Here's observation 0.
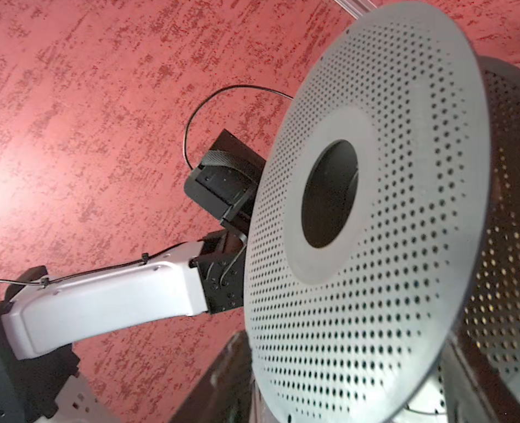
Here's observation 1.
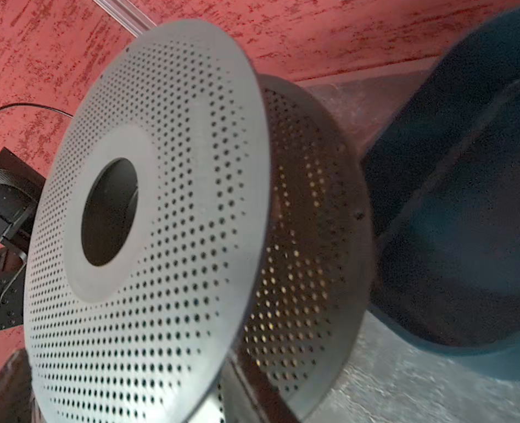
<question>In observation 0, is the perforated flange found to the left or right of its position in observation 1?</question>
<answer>right</answer>
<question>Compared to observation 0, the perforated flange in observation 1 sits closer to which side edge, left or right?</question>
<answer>left</answer>
